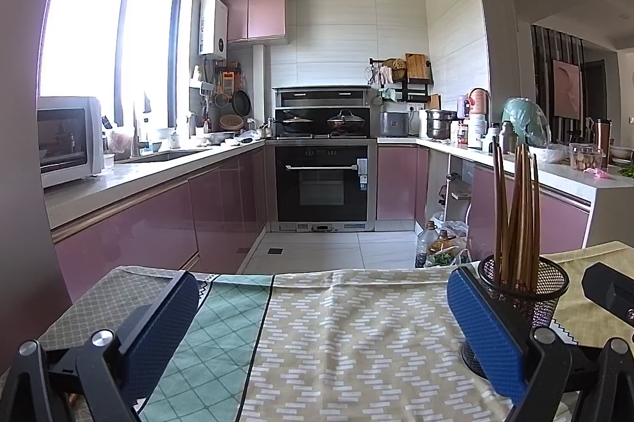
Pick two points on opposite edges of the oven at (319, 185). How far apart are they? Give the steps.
Physical size ≈ 82.1 cm
Endpoints: (275, 185), (375, 185)
Apparent size = 375 - 275 = 100 px
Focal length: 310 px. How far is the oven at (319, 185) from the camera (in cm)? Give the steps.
Depth = focal length · physical size / apparent size = 310 · 82.1 / 100 = 254.5 cm
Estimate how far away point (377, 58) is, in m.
2.870
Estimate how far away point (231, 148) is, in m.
1.731
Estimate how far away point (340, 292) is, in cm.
37.9
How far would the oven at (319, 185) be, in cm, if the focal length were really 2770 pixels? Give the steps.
Depth = focal length · physical size / apparent size = 2770 · 82.1 / 100 = 2274.2 cm
